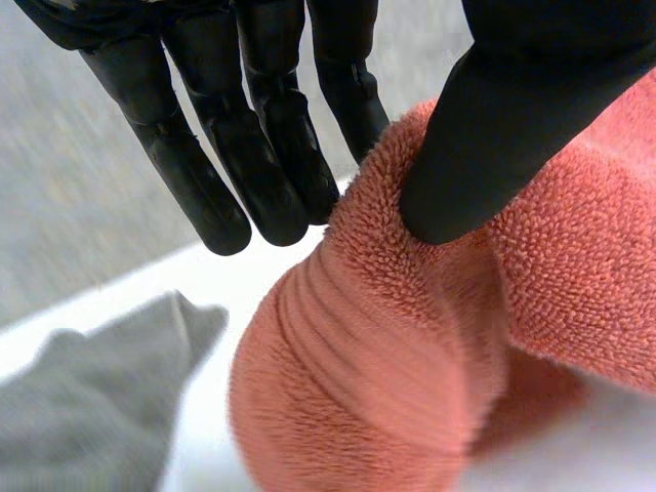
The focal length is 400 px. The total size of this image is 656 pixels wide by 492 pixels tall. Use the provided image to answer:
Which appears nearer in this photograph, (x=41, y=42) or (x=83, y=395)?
(x=83, y=395)

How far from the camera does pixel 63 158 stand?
52.0 cm

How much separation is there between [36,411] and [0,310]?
38.7 cm

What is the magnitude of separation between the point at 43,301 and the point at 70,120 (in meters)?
0.26

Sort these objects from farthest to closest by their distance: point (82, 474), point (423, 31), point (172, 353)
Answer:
1. point (423, 31)
2. point (172, 353)
3. point (82, 474)

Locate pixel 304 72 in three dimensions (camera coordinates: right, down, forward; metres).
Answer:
(-0.038, -0.279, 0.630)

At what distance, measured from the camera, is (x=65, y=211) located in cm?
54.2

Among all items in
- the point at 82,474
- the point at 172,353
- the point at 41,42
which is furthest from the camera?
the point at 41,42

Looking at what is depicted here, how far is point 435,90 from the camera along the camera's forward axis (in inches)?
30.25

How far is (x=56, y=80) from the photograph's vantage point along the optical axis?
49.0cm

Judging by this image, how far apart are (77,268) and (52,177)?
0.13m

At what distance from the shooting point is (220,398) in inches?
10.94

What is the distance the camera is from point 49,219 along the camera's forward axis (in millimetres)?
537

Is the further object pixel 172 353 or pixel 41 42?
pixel 41 42

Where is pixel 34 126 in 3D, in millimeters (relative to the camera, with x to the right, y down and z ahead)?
(-366, -153, 495)

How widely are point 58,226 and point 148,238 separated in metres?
0.11

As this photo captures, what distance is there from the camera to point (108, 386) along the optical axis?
277 mm

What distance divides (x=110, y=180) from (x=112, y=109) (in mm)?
96

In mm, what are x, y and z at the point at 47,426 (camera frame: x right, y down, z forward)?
(-173, 110, 246)

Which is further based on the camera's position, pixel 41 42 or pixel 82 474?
pixel 41 42

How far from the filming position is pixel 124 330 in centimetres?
33.8

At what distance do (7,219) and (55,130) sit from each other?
0.13 m

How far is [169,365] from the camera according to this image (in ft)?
0.99
